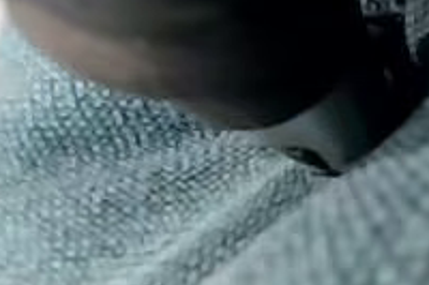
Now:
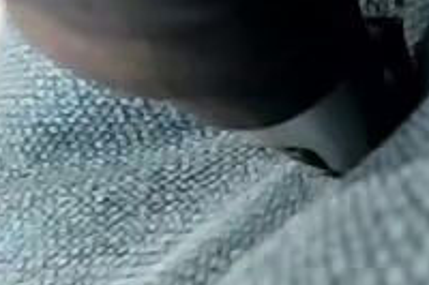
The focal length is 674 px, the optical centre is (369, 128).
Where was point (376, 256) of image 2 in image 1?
moved
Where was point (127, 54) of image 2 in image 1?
on the gripper
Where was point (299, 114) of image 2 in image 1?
on the gripper
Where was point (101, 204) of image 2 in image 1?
moved
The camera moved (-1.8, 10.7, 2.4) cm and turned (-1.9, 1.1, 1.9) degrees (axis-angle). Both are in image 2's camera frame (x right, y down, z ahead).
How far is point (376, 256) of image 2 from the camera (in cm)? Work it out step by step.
Same point in image 1: it moved, so can't triangulate
Depth by eye ≈ 6.5 cm
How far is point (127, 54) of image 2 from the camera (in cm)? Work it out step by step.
Same point in image 1: it moves with the camera, so can't triangulate
Depth by eye ≈ 6.7 cm
